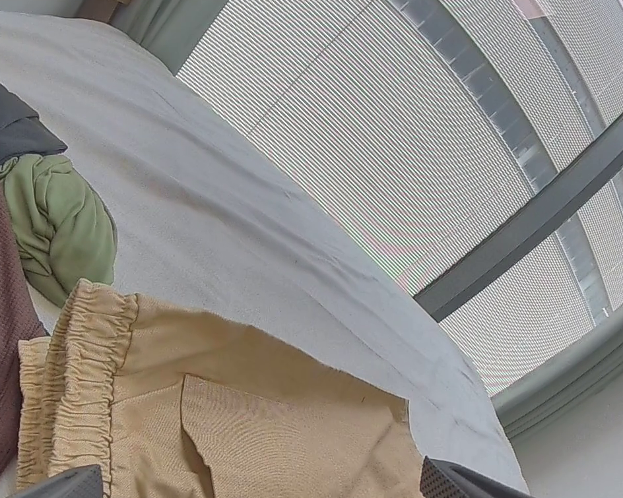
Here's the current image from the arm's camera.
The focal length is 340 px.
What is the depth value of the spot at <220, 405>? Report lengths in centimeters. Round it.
20 cm
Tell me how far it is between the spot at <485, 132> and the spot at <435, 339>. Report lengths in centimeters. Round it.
79 cm
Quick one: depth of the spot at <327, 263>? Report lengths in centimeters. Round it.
72 cm
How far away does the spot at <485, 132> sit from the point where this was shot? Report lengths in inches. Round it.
49 in
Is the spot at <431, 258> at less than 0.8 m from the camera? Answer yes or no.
no
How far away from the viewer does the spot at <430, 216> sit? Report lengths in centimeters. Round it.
138 cm
